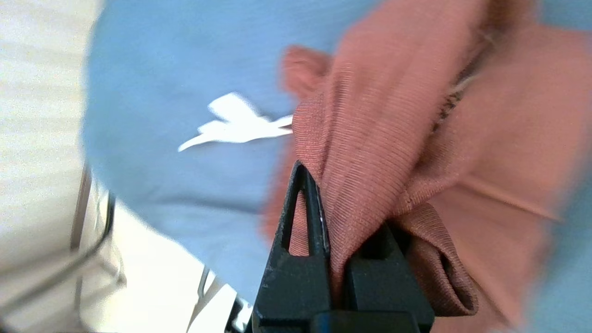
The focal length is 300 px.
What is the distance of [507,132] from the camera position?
198 millimetres

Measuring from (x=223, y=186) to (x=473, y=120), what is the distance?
255 mm

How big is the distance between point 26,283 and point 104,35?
60.74 inches

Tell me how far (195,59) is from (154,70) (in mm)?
66

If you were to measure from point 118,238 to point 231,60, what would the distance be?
58.62 inches

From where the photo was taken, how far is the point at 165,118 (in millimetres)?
362

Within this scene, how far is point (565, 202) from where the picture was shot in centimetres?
20.6

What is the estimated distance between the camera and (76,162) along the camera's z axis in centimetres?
133.9

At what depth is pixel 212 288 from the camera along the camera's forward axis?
2.872 feet

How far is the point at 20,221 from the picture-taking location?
1.287 meters

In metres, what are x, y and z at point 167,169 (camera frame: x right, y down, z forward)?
(-0.165, 0.003, 0.377)

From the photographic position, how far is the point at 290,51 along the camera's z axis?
0.897 ft

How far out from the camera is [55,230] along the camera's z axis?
4.786 feet

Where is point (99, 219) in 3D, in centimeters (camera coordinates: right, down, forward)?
(-100.5, 26.5, 150.3)

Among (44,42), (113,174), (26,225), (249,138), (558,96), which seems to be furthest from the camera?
(26,225)

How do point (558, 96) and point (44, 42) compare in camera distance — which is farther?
point (44, 42)

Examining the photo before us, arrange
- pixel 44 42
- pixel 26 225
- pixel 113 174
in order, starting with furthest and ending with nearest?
1. pixel 26 225
2. pixel 44 42
3. pixel 113 174

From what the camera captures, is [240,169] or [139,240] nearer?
[240,169]

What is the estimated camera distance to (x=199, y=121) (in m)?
0.340

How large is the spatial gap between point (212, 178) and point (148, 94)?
0.136 metres

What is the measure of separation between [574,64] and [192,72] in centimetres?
33.0

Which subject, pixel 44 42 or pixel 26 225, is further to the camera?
pixel 26 225

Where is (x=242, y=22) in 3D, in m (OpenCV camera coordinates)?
(-0.055, -0.145, 0.296)
